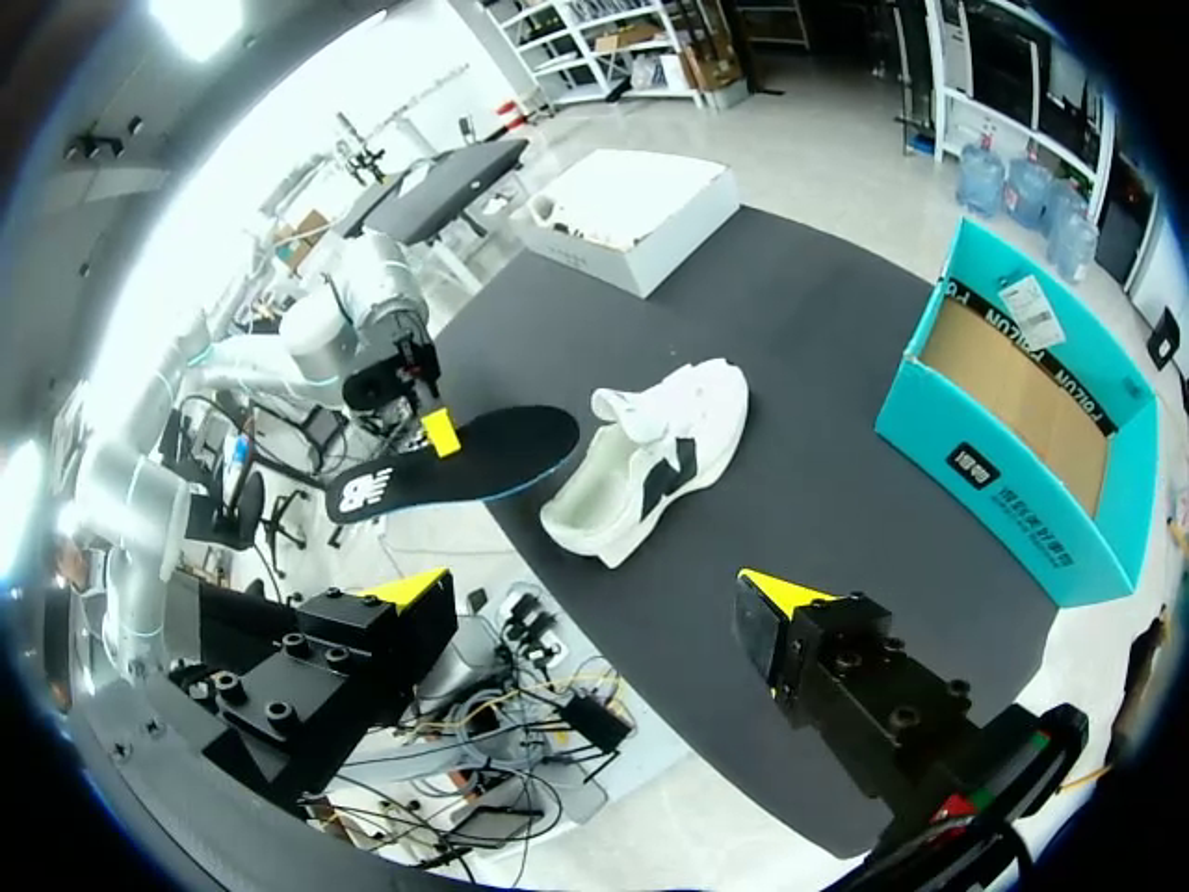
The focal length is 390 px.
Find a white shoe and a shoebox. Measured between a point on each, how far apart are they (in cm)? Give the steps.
White shoe: pixel (671, 437), depth ≈ 40.2 cm
Shoebox: pixel (621, 218), depth ≈ 57.9 cm
Difference in the image plane ≈ 36.5 cm
Depth difference = 57.9 - 40.2 = 17.7 cm
Total distance = sqrt(difference in the image plane^2 + depth difference^2) = sqrt(36.5^2 + 17.7^2) = 40.6 cm
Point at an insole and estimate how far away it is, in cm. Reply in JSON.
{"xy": [517, 445], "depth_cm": 36.4}
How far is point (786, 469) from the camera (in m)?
0.420
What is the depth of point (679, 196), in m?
0.562
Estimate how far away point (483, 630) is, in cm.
114.8
